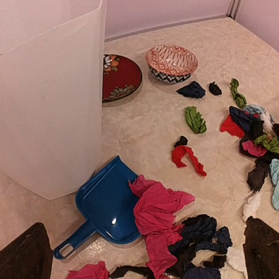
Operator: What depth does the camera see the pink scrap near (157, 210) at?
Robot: Approx. 12.8 inches.
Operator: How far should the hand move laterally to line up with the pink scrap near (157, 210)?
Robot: Right: 0.7 inches.
